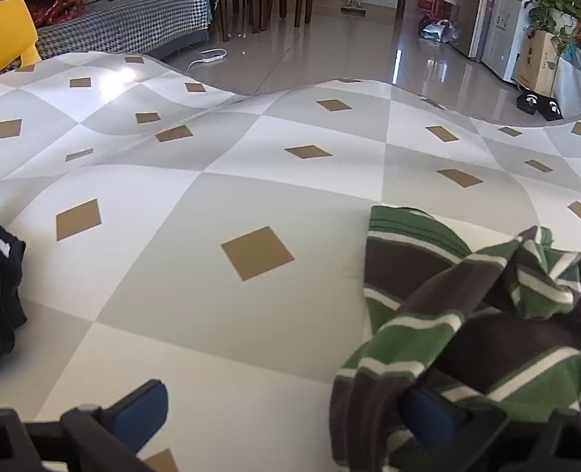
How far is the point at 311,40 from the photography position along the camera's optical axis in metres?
2.35

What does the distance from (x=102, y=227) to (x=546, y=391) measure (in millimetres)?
340

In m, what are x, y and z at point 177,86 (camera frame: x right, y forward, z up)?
(-0.241, 0.790, 0.331)

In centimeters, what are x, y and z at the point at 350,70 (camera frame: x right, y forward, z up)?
(30.1, 186.1, 84.5)

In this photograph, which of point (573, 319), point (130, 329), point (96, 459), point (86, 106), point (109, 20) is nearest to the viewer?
point (96, 459)

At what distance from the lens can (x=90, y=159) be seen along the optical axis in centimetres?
48.1

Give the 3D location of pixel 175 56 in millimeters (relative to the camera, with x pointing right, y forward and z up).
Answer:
(-564, 1778, 923)

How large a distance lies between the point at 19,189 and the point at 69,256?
0.20 meters

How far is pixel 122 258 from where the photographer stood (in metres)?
0.28

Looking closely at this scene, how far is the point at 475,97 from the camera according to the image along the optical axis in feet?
6.05

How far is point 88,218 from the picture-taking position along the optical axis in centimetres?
32.2

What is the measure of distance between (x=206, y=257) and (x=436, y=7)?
15.055 ft

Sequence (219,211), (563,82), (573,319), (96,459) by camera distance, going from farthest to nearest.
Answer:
(563,82)
(219,211)
(573,319)
(96,459)

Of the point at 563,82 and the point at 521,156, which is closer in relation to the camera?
the point at 521,156

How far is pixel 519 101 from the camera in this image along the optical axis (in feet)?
5.49

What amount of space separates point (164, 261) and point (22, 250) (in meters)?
0.12

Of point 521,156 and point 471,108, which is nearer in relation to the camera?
point 521,156

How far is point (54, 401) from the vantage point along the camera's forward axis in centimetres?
18.6

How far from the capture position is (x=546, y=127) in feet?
2.27

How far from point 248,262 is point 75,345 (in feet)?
0.44

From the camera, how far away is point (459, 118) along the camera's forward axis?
0.70m

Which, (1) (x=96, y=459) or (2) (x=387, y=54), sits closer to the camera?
(1) (x=96, y=459)

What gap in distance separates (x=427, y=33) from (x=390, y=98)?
3.06 meters
